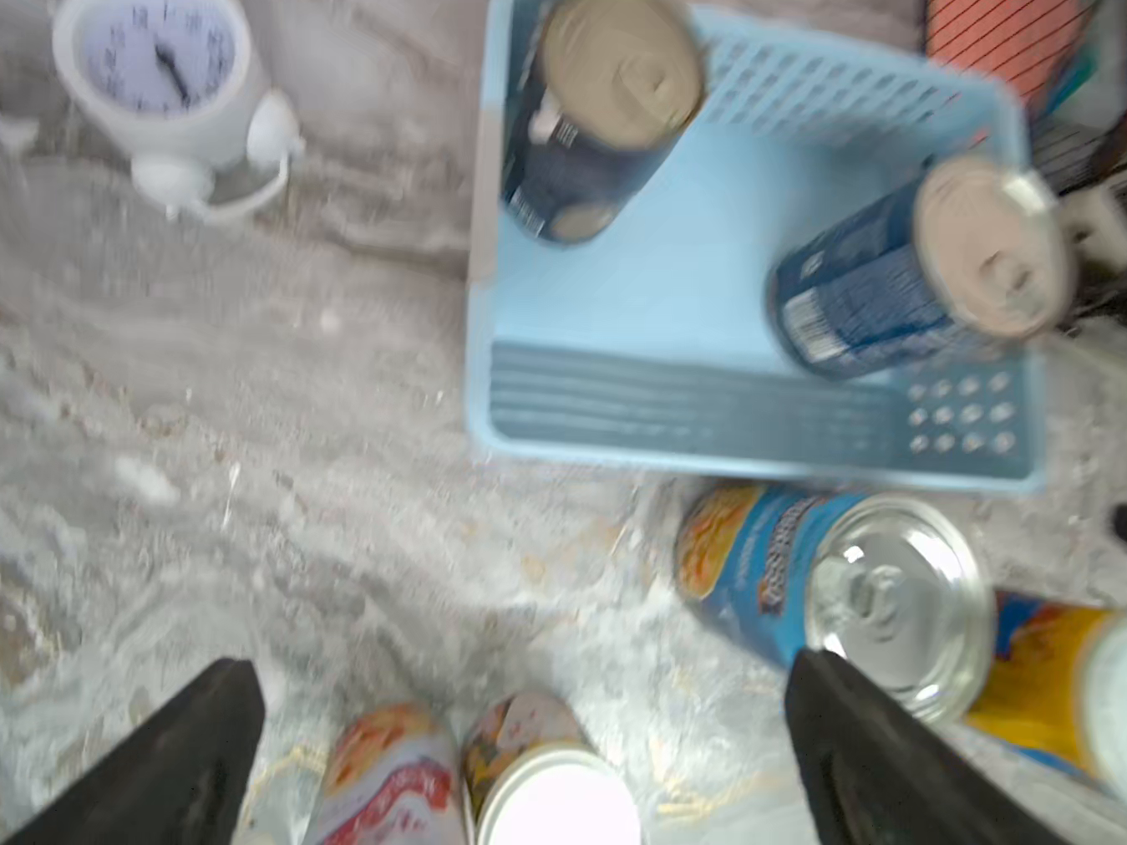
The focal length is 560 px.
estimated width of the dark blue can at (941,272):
74 mm.
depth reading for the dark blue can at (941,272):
246 mm.
